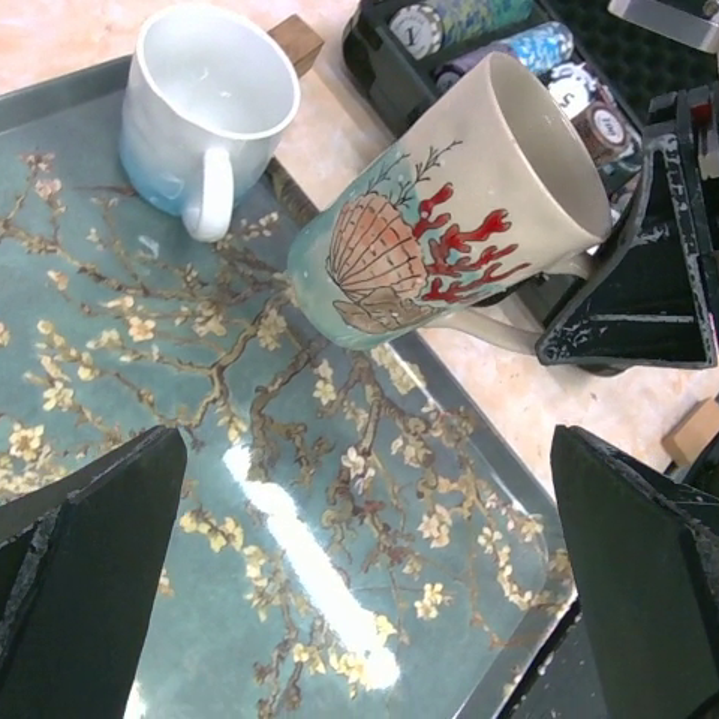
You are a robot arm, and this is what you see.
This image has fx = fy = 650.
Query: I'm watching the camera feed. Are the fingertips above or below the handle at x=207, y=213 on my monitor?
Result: Below.
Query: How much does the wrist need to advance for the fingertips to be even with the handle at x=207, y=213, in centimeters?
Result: About 18.3 centimeters.
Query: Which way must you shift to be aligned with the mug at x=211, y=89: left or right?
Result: Left.
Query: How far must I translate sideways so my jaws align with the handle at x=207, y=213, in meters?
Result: Left 0.079 meters.
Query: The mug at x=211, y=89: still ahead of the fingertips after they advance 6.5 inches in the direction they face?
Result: Yep.
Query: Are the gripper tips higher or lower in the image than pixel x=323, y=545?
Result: Higher.
